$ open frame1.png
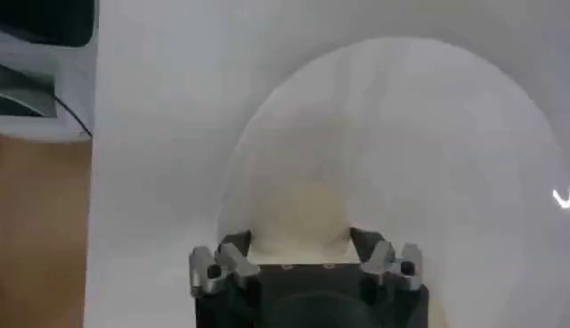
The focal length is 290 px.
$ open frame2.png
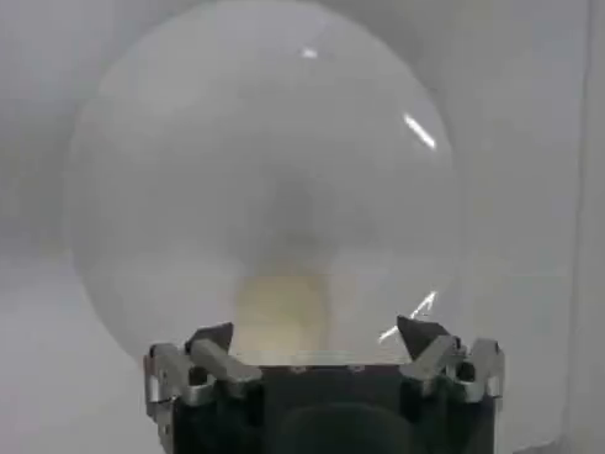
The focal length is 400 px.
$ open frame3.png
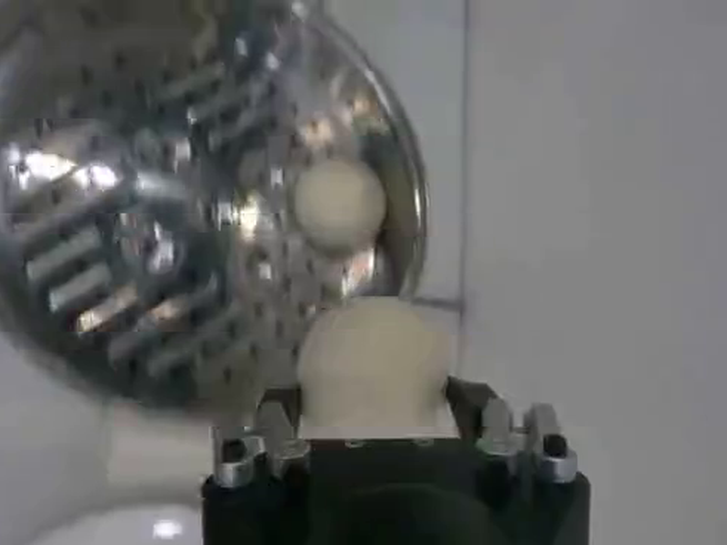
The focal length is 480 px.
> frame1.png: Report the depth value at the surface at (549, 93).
27.0 cm, roughly.
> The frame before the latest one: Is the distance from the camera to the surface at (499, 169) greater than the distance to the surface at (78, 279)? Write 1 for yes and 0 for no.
1
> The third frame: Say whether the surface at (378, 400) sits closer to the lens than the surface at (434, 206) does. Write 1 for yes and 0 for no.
1
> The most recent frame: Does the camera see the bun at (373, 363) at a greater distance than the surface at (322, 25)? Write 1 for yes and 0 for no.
0
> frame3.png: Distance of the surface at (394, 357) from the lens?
Its depth is about 19.0 cm.
